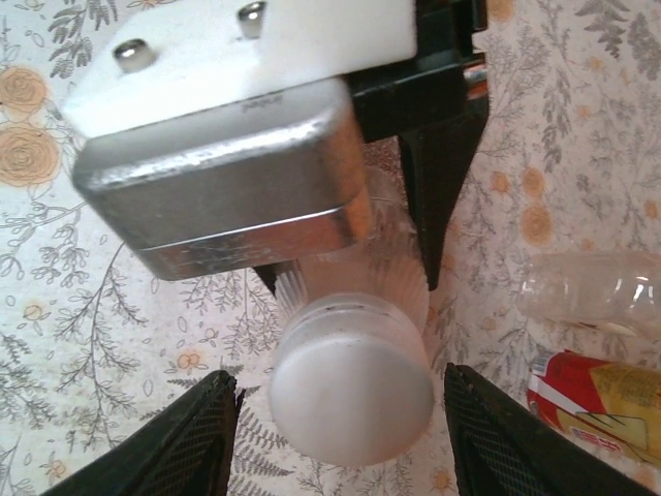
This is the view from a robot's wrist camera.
<question>How far does the camera sit from pixel (368, 419) in inches?</question>
<answer>3.7 inches</answer>
<question>How far does the camera sit from pixel (475, 389) in inches?</question>
<answer>3.0 inches</answer>
<question>How far does the camera sit from pixel (622, 39) in inches?</question>
<answer>16.9 inches</answer>
<question>How far does the camera sit from pixel (120, 266) in inches?</question>
<answer>10.2 inches</answer>
<question>How far does the camera sit from pixel (446, 200) in inches?</question>
<answer>5.0 inches</answer>
<question>How far does the camera sit from pixel (207, 367) in inches?</question>
<answer>10.7 inches</answer>
<question>Pixel (199, 343) is less than 5 inches from camera, true?</question>
<answer>no</answer>
<question>Pixel (622, 39) to pixel (368, 419), how far in inches?</question>
<answer>20.8 inches</answer>
